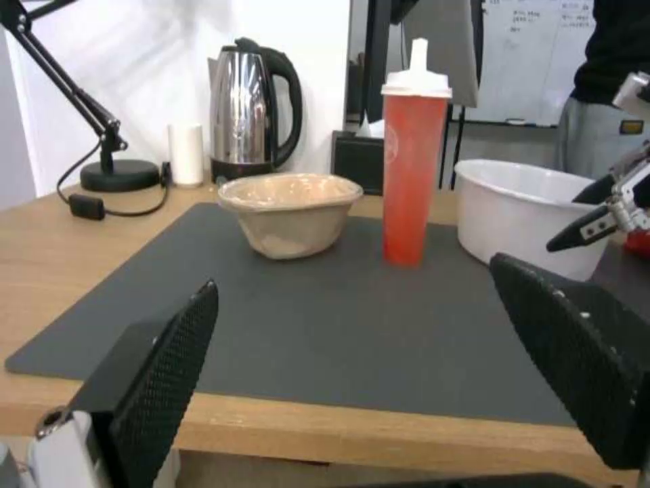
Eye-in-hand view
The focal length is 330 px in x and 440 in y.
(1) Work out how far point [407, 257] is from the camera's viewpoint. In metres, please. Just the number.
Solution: 0.454
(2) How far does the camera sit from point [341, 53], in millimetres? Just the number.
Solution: 795
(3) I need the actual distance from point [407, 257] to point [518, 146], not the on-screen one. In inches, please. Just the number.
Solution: 122.6
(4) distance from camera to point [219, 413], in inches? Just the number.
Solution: 9.1
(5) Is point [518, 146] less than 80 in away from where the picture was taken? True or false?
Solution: false
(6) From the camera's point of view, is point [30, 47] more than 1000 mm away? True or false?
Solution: false
